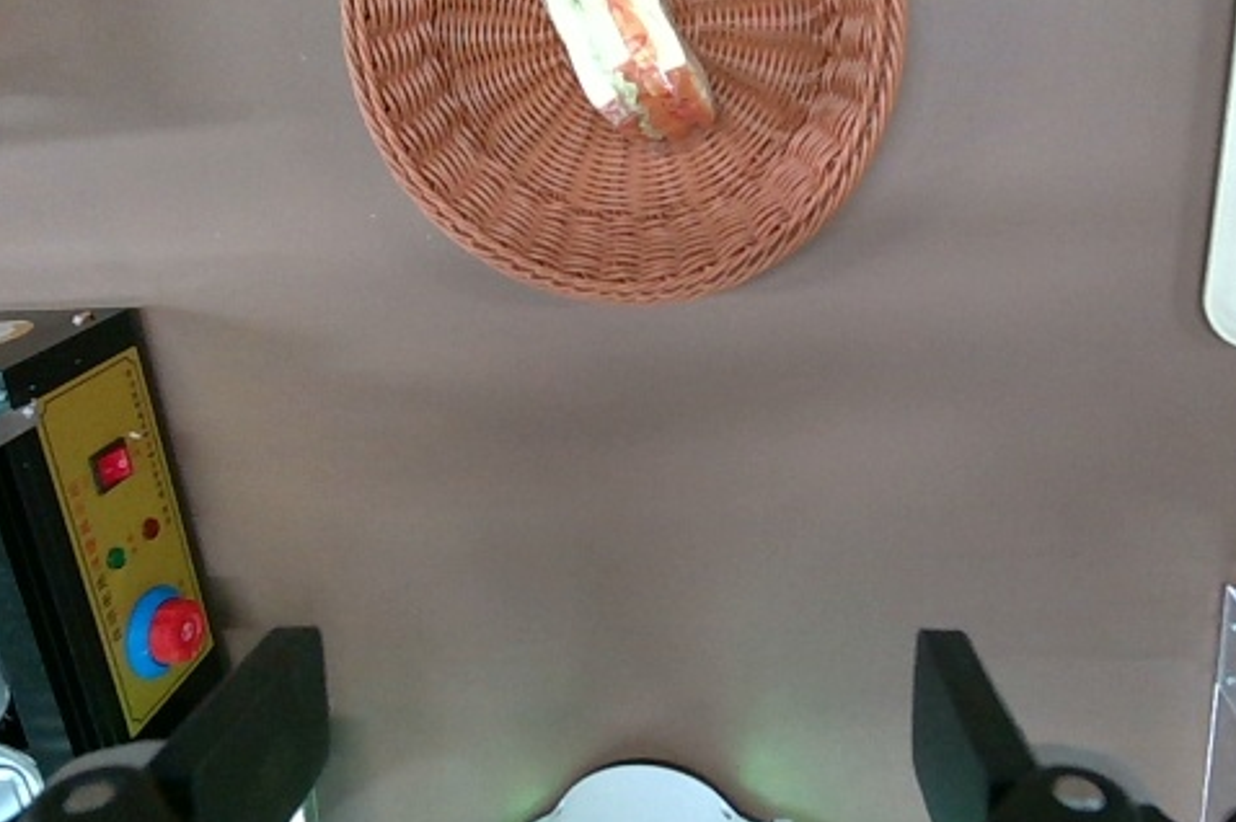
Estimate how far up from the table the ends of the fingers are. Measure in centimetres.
The drop is 44.4 centimetres.
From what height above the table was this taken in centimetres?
The camera is at 58.0 centimetres.
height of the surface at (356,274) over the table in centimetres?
Its height is 0.0 centimetres.
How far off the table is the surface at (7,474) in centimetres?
It's 12.4 centimetres up.
